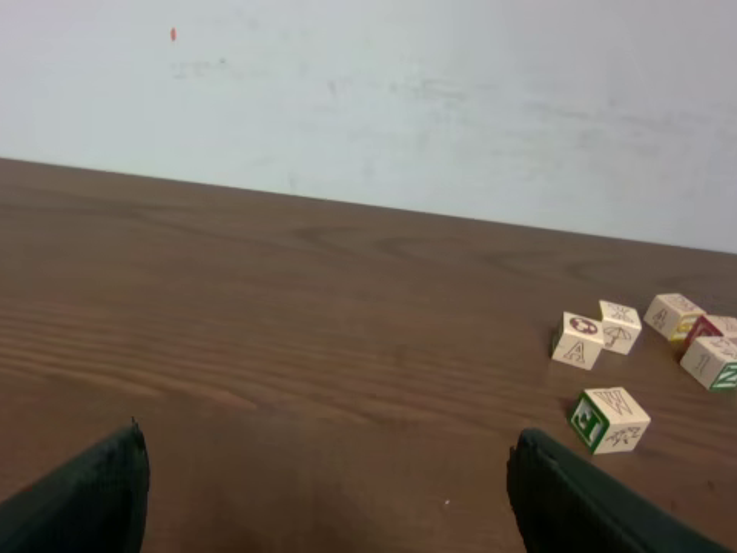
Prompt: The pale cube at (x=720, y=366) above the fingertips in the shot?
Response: Yes

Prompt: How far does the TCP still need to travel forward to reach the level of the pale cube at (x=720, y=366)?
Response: 23.8 centimetres

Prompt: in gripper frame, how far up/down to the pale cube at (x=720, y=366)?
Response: 15.4 centimetres down

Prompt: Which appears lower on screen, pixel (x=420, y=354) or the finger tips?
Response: The finger tips

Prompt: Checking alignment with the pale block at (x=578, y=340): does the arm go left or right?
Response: Right

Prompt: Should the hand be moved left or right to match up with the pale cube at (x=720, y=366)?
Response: Right

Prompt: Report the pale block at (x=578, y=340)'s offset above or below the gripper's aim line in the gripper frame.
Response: 13.8 centimetres down

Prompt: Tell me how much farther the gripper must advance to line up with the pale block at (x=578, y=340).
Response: 25.1 centimetres

